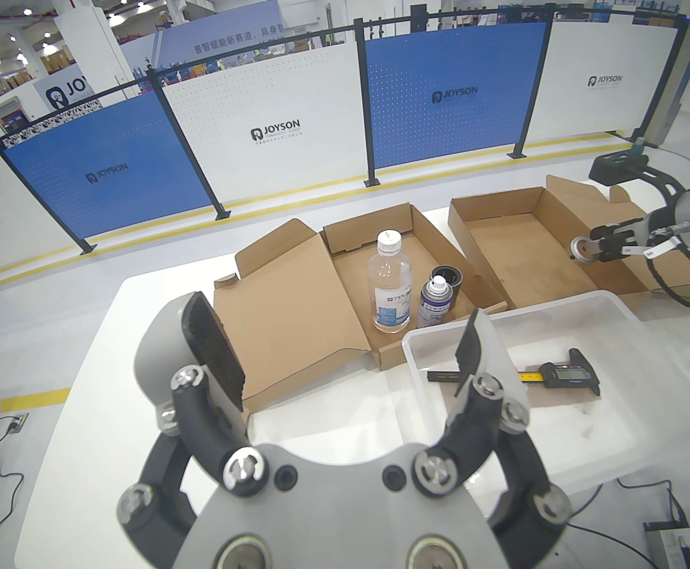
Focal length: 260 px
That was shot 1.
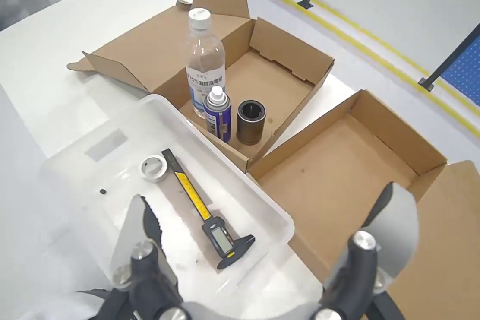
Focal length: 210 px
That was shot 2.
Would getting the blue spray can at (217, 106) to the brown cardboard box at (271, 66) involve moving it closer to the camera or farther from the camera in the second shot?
farther
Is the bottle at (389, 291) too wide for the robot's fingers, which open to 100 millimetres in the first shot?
no
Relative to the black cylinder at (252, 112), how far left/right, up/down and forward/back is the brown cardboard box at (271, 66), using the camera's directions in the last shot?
right: 45 millimetres, up: 157 millimetres, forward: 119 millimetres
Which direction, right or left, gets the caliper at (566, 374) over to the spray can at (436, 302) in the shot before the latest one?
left
